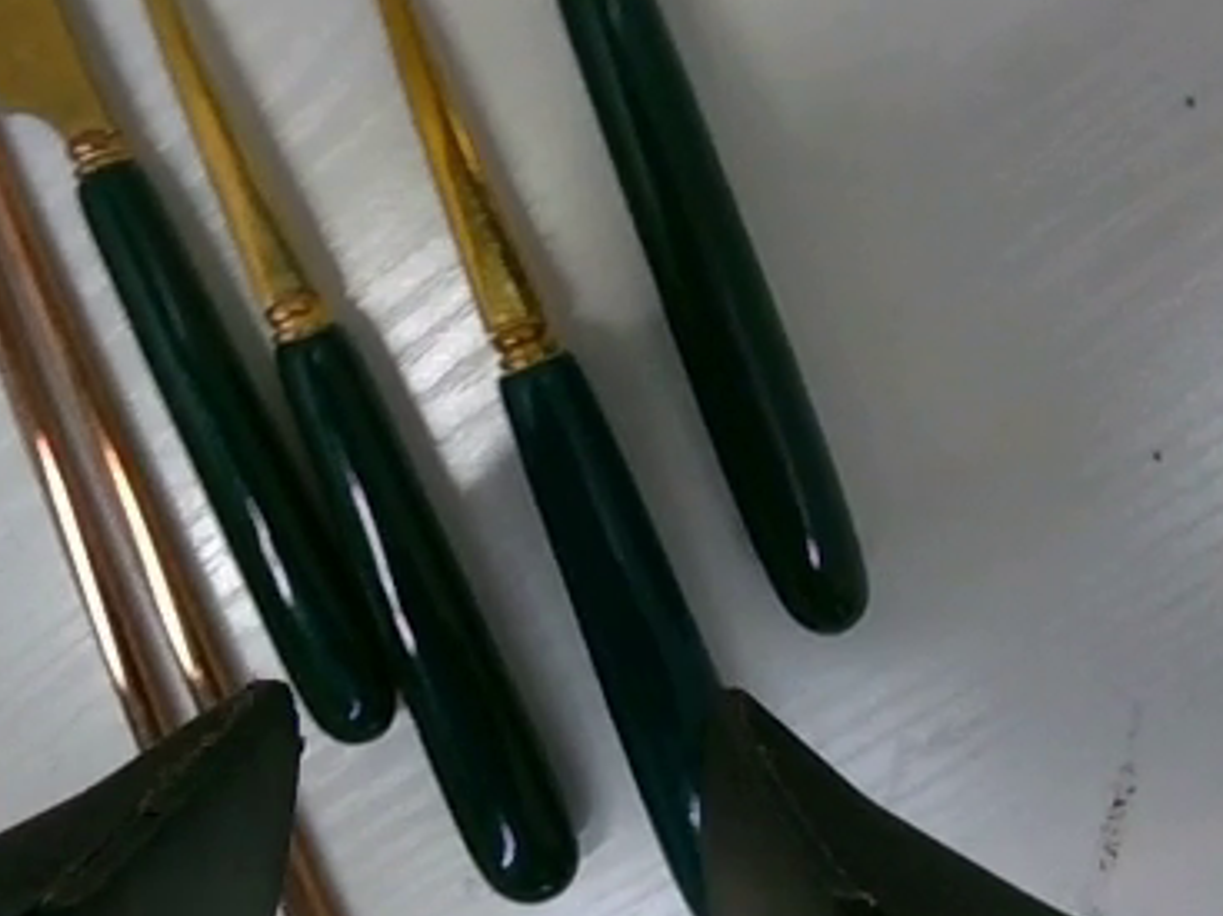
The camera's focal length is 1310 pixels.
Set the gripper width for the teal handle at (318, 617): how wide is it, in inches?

0.4 inches

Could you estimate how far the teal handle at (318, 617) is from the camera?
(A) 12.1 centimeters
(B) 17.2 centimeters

(B)

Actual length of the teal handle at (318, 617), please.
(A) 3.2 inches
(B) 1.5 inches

(A)

